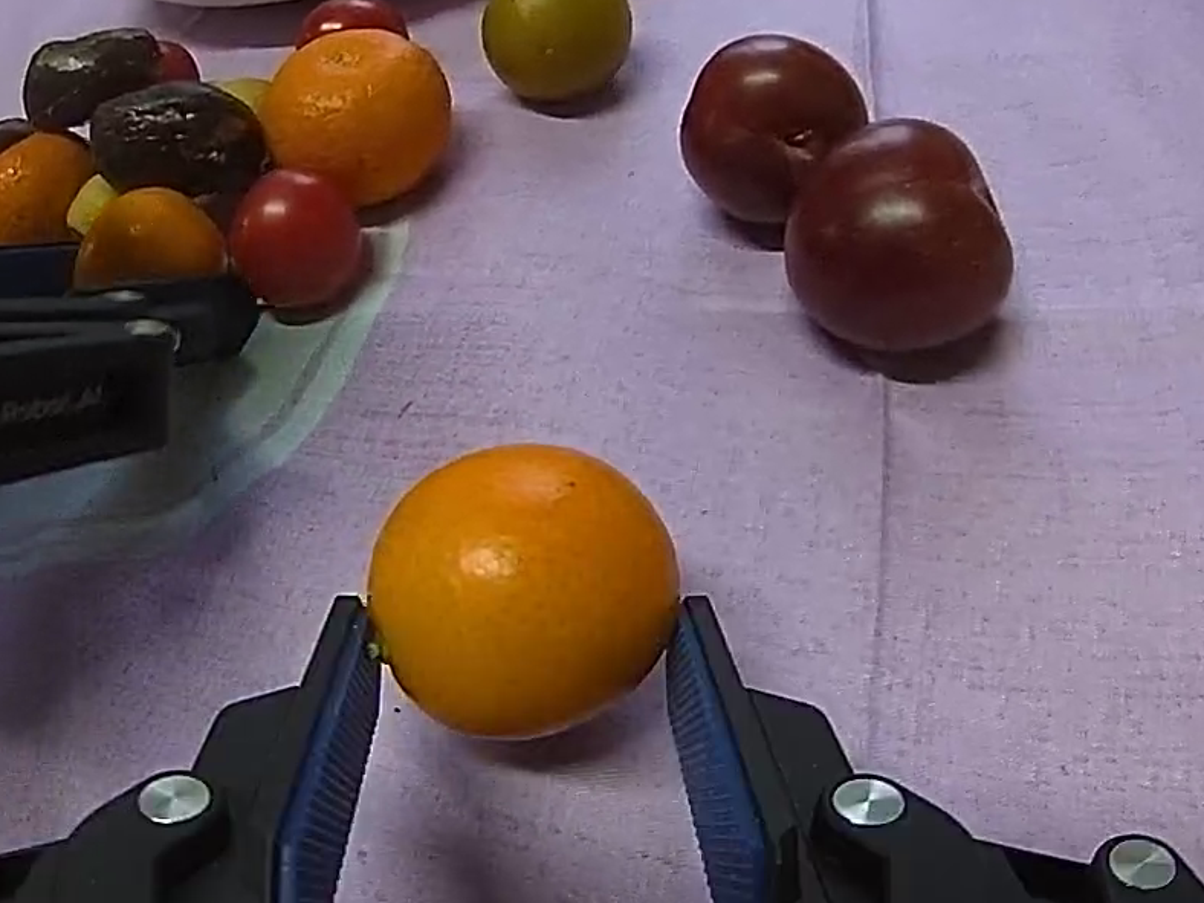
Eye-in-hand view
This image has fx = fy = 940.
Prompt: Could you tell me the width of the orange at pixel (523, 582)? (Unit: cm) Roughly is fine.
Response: To fit around the orange at pixel (523, 582), the fingers should spread 4 centimeters.

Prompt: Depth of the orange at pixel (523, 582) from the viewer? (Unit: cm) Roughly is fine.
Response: The z-distance from the camera to the orange at pixel (523, 582) is 10 centimeters.

